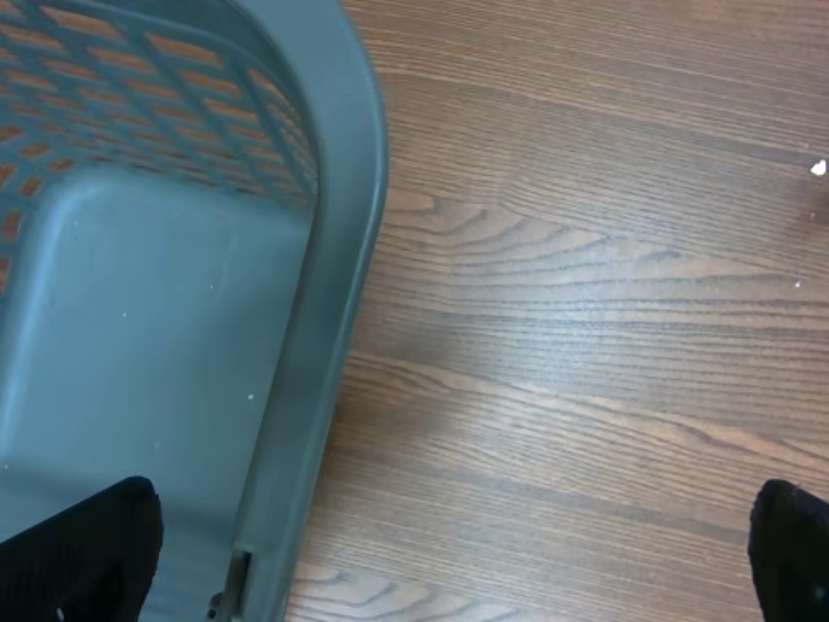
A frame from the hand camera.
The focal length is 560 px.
### Horizontal and vertical move so the jaws point at the basket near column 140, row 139 (centimetres)?
18 centimeters left, then 2 centimeters up.

### If the hand keeps moving straight where it points, how far until the fingertips are level with the basket (centimetres)?
27 centimeters.

